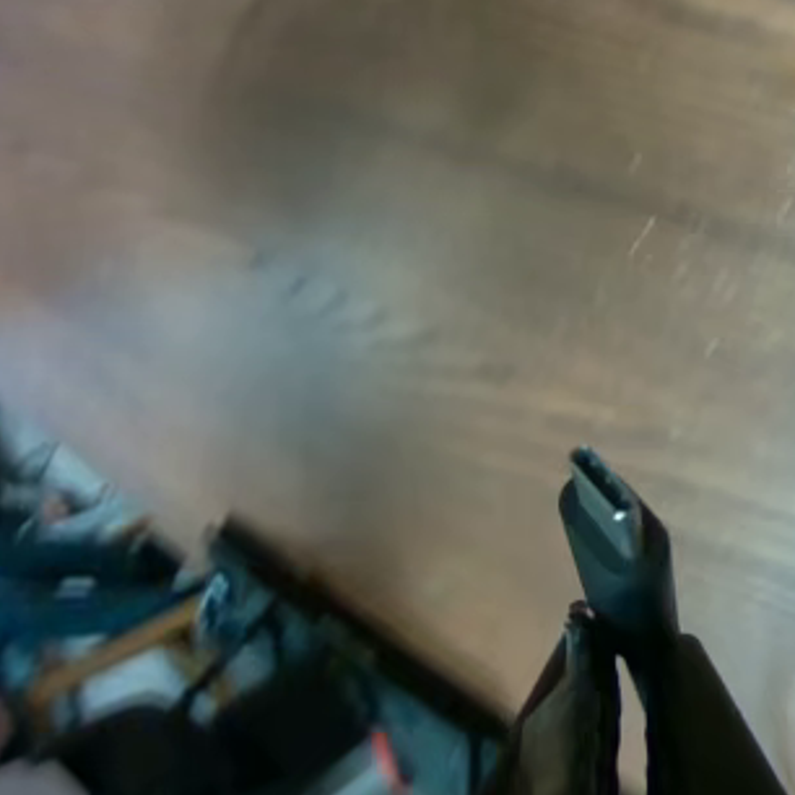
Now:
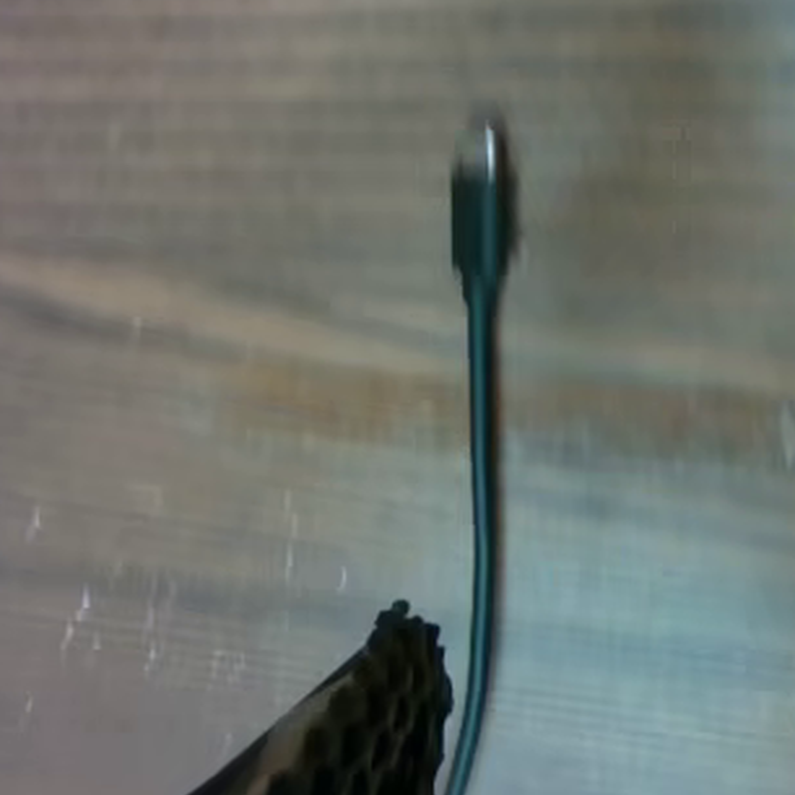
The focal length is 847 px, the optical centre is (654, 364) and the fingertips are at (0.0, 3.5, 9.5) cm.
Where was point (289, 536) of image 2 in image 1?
[790, 189]
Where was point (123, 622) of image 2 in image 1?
[669, 241]
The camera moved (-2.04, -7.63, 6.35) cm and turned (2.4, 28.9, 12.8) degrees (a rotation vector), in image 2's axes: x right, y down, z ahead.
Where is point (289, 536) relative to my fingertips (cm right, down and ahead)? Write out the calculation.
Match in image 1: (790, 189)
Lens distortion: small
Corrected for the turn = (790, 189) rotated by (-2.4, -28.9, -12.8) degrees = (312, 240)
Shift in y = 240 - 536 = -296 px
Pixels from centre = 240 - 364 = -124 px
Depth = (focal length * move down - pixels from centre * move ahead) / shift = (847 * (-7.63) - (-124) * 6.35) / (-296) = (-6462.61 - (-787.4)) / (-296) = -5675.21 / (-296) = 19.2 cm
Right of the camera = (x - centre x) * depth / focal length = (289 - 654) * 19.2 / 847 = -8.3 cm
Down from the camera = (y - centre y) * depth / focal length = (536 - 364) * 19.2 / 847 = 3.9 cm
From the fingertips = (right, down, depth) - fingertips = (-8.3, 3.9, 19.2) - (0.0, 3.5, 9.5) = (-8.3, 0.4, 9.7) cm
Is that point where the fingertips would close? no
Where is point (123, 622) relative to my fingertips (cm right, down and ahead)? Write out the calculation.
Match in image 1: (669, 241)
Lens distortion: small
Corrected for the turn = (669, 241) rotated by (-2.4, -28.9, -12.8) degrees = (182, 316)
Shift in y = 316 - 622 = -306 px
Pixels from centre = 316 - 364 = -48 px
Depth = (focal length * move down - pixels from centre * move ahead) / shift = (847 * (-7.63) - (-48) * 6.35) / (-306) = (-6462.61 - (-304.8)) / (-306) = -6157.81 / (-306) = 20.1 cm
Right of the camera: about -12.8 cm
Down from the camera: about 6.2 cm
From the fingertips = (right, down, depth) - fingertips = (-12.8, 6.2, 20.1) - (0.0, 3.5, 9.5) = (-12.8, 2.7, 10.6) cm
Is that point where the fingertips would close? no
